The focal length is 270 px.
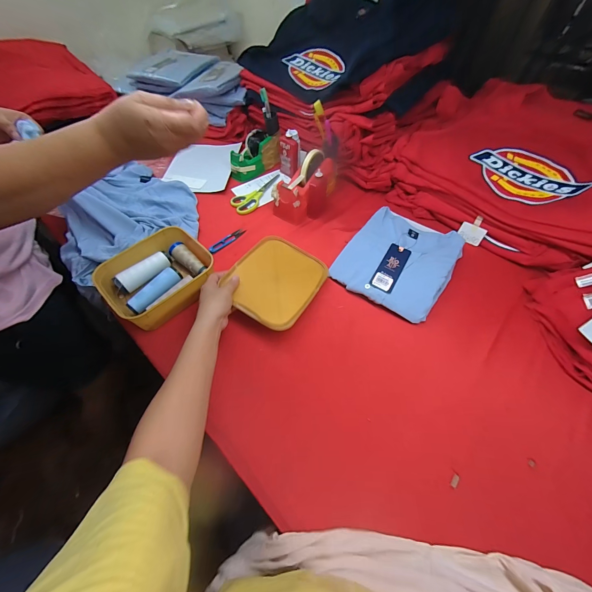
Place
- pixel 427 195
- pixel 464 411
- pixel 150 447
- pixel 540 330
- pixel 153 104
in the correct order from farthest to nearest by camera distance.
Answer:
pixel 427 195 > pixel 540 330 > pixel 464 411 > pixel 153 104 > pixel 150 447

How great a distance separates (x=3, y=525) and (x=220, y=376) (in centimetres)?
124.2

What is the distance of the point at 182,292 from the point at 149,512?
364 mm

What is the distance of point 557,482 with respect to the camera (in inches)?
15.31

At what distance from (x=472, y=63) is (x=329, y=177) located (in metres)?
0.89

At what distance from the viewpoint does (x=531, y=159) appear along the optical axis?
24.39 inches

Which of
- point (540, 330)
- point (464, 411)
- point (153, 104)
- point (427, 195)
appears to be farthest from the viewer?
point (427, 195)

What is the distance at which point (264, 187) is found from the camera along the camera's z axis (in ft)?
2.51

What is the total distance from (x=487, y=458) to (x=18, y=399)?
4.783 ft

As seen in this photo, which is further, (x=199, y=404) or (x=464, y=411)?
(x=464, y=411)

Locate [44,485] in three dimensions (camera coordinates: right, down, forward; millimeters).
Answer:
(-967, 729, 1050)

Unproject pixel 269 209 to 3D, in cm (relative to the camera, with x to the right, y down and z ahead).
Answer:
(-6.9, -22.7, 71.9)

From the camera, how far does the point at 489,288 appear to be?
1.906ft

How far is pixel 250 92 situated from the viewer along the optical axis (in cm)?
85.9

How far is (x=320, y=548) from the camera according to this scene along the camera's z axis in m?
0.35

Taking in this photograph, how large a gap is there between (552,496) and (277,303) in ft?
1.64

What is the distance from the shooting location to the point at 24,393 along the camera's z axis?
3.297 ft

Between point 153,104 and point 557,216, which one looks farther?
point 557,216

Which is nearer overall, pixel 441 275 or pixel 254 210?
pixel 441 275

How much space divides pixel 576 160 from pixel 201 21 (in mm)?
1443

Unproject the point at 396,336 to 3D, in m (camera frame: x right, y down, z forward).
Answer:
(0.194, 0.078, 0.529)

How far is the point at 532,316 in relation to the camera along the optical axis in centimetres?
52.9

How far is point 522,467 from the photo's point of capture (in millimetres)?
402
